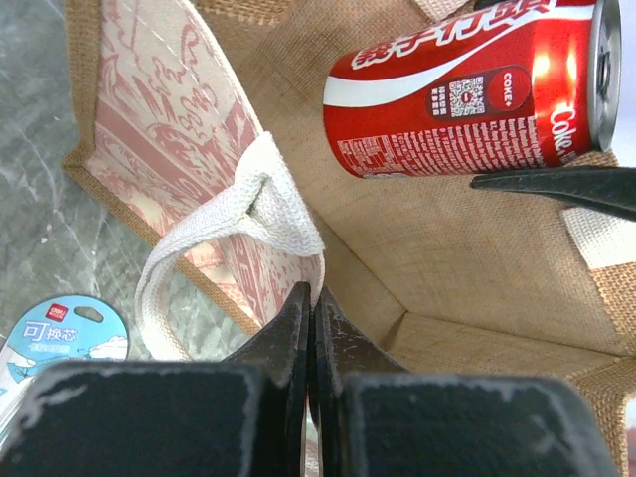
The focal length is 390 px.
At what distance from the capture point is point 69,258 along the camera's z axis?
303 millimetres

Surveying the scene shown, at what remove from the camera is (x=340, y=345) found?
3.31 inches

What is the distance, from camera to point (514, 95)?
12.9 cm

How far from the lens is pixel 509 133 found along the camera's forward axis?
13.6 centimetres

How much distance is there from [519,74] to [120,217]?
11.63 inches

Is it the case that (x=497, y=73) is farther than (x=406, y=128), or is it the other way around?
(x=406, y=128)

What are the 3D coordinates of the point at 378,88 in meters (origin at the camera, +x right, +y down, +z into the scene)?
(0.025, -0.063, 0.160)

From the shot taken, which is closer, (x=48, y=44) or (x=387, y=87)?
(x=387, y=87)

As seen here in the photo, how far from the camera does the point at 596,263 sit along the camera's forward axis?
0.680 feet

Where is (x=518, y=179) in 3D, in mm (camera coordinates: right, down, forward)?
(77, -23, 147)

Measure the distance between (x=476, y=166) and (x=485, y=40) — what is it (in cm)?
4.6

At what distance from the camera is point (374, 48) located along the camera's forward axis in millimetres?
173

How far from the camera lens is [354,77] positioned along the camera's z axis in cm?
17.0

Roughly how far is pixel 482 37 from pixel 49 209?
1.042 feet

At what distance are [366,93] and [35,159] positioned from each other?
275 millimetres

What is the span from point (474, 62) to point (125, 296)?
0.302 metres

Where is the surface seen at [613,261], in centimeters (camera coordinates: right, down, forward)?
(15.5, 1.1, 20.1)

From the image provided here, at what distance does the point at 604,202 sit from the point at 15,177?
0.365 metres

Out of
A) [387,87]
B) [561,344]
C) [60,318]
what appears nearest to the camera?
[387,87]

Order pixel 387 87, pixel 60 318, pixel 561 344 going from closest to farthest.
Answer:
1. pixel 387 87
2. pixel 561 344
3. pixel 60 318

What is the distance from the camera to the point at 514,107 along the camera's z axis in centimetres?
13.1

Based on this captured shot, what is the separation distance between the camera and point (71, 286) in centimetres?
30.3
